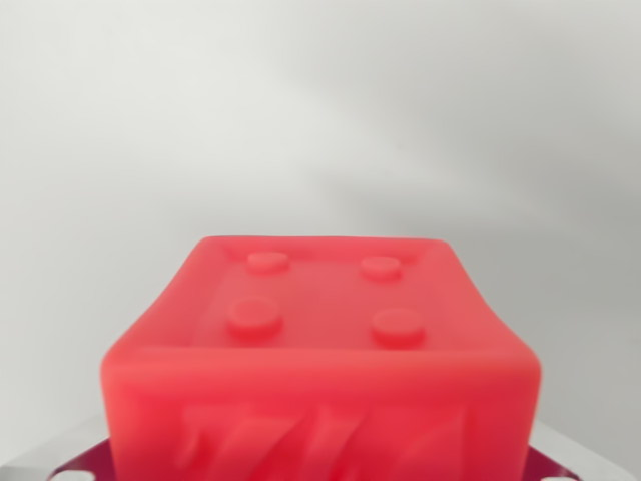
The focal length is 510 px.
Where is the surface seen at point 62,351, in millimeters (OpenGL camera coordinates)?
(-111, -46, -214)

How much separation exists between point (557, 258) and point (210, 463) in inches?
6.78

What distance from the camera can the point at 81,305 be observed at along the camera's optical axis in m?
0.208

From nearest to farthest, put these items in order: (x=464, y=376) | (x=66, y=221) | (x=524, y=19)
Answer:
(x=464, y=376) < (x=524, y=19) < (x=66, y=221)

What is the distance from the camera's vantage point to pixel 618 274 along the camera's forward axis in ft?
0.674

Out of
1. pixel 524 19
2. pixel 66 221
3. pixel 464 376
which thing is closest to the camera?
pixel 464 376

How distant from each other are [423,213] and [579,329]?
8.3cm

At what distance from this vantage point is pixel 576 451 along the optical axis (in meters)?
0.083

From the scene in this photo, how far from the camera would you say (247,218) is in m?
0.199

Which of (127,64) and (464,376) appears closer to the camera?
(464,376)

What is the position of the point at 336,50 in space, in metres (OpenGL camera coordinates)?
(0.003, 0.068, -0.181)

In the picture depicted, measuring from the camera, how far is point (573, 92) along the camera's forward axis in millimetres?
185

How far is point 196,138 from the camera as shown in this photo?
0.190m

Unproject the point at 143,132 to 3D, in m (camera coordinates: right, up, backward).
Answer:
(-0.069, 0.041, -0.189)

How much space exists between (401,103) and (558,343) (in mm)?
120

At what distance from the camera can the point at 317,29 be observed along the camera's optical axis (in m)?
0.179

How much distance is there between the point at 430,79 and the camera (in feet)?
0.604

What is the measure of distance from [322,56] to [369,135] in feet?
0.107

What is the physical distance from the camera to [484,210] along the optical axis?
0.649 ft

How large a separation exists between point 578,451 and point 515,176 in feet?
0.424

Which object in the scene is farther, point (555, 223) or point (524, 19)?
point (555, 223)

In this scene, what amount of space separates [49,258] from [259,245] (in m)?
0.142

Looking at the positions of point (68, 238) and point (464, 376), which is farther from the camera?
point (68, 238)
